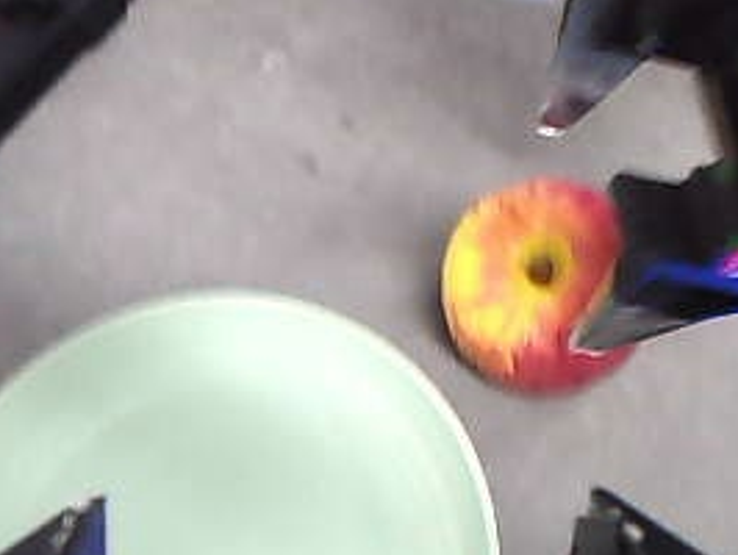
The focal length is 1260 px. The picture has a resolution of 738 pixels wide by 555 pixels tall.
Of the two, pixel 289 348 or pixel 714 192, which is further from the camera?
pixel 289 348

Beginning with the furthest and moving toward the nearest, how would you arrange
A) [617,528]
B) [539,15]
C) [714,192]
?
[539,15] > [714,192] > [617,528]

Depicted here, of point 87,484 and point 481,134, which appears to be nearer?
point 87,484

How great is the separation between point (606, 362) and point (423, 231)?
0.350ft

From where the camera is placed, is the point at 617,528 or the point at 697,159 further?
the point at 697,159

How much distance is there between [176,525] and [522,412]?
13.2cm

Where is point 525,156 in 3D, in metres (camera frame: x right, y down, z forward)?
(0.063, -0.049, 0.508)

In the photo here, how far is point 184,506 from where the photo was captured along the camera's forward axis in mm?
455

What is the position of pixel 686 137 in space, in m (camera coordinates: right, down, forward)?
(0.126, -0.056, 0.502)

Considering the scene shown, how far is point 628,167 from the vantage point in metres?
0.500

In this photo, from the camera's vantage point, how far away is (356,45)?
543 millimetres

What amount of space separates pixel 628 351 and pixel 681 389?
0.112ft

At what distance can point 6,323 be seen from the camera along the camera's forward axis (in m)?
0.501

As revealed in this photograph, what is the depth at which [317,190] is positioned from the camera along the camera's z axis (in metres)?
0.512

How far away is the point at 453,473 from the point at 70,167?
216 millimetres

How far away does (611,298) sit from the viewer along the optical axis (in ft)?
1.159

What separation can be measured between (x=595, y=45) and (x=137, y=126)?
0.839 feet

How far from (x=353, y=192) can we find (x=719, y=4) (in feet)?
0.763

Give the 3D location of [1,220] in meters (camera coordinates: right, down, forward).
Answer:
(-0.154, -0.024, 0.524)

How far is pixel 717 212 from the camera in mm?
308

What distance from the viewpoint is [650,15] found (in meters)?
0.309

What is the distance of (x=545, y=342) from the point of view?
40.8 centimetres

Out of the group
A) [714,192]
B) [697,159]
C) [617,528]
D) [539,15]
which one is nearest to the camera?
[617,528]
